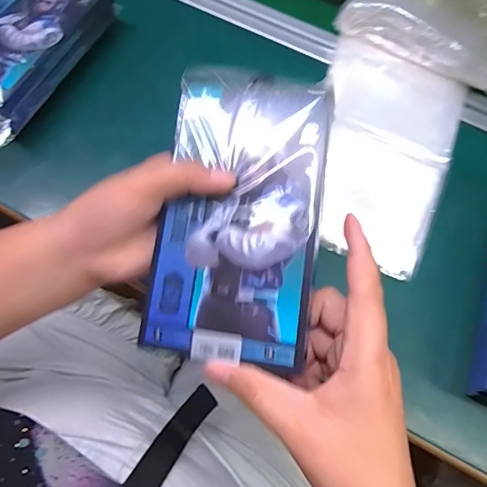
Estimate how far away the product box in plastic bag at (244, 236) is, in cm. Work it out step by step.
Endpoints: (265, 78), (218, 360)
Real size ≈ 17.3 cm
Apparent size = sqrt((265 - 218)^2 + (360 - 78)^2) = 286 px
Focal length ≈ 420 px
Depth = focal length * real size / apparent size = 420 * 17.3 / 286 = 25.4 cm
